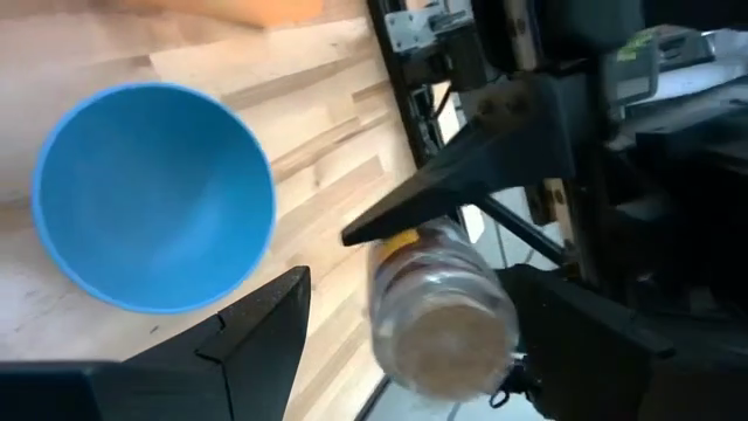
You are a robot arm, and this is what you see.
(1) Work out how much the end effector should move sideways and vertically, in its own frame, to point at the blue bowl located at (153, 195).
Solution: Left by 18.4 cm, down by 3.1 cm
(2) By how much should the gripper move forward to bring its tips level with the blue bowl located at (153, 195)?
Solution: Approximately 18.1 cm
